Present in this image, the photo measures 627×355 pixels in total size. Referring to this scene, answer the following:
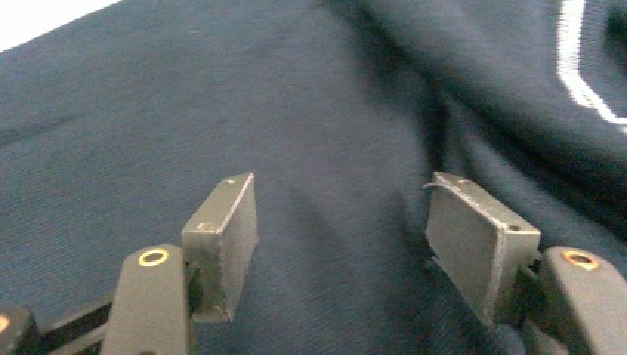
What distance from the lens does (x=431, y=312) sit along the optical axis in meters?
0.115

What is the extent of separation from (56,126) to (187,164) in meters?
0.063

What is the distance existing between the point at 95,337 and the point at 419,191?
10.7 cm

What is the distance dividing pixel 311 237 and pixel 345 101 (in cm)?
6.6

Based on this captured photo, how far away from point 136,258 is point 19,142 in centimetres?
12.2

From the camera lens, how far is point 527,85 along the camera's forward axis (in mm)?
130

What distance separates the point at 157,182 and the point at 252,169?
0.040 metres

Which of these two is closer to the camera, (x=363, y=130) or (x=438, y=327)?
(x=438, y=327)

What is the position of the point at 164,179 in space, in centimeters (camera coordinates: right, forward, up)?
(-6.2, 13.5, -0.1)

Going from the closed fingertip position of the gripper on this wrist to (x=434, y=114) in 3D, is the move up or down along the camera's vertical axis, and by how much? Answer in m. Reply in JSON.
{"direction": "up", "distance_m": 0.036}

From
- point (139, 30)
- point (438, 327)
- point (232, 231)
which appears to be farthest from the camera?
point (139, 30)

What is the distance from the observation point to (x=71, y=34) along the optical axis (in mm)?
162

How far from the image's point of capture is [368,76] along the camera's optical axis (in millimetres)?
159

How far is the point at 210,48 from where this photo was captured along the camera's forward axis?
0.532ft

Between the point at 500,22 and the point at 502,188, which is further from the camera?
the point at 500,22

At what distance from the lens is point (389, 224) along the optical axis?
0.414ft

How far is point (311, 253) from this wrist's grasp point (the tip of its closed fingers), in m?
0.029

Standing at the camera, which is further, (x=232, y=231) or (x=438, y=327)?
(x=438, y=327)

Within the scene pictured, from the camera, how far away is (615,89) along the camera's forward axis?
147mm

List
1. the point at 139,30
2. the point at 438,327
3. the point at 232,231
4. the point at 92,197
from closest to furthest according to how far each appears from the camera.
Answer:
the point at 232,231, the point at 438,327, the point at 92,197, the point at 139,30

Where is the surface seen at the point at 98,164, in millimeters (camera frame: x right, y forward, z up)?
(-91, 136, 5)

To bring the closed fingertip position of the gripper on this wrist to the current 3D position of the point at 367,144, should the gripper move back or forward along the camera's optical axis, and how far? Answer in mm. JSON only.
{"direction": "forward", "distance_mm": 32}

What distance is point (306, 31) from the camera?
170 millimetres

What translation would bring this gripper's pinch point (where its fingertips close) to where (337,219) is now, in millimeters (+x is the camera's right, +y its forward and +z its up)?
(1, 18, -11)

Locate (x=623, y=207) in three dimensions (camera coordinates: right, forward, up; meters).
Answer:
(0.111, 0.114, -0.011)

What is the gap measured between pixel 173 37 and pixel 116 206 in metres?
0.090

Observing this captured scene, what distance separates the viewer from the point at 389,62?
0.163 meters
